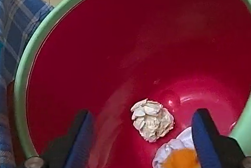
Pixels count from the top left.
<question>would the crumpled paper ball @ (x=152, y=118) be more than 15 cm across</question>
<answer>No</answer>
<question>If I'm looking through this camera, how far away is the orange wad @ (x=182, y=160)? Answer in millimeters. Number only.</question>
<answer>309</answer>
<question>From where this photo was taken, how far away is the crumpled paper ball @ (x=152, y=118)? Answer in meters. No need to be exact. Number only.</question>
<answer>0.38</answer>
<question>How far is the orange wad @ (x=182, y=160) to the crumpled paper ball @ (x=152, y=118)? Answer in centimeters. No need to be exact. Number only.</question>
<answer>9</answer>
